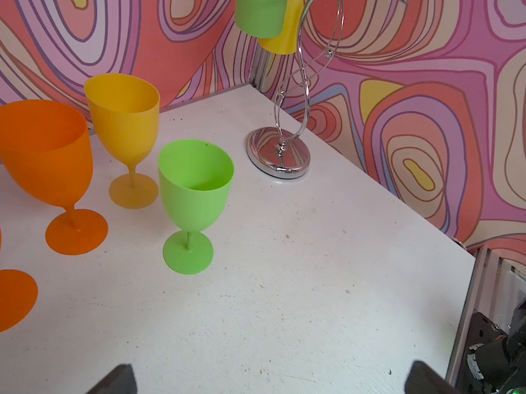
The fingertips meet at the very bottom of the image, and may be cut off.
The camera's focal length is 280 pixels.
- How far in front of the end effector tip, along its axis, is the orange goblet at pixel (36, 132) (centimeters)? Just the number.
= 26.2
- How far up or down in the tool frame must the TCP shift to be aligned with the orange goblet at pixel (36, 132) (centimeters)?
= up 3.4
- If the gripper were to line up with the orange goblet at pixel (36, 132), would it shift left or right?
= left
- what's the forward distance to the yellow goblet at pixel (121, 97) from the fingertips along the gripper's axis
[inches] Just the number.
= 13.8
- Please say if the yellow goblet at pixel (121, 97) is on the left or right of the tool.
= left
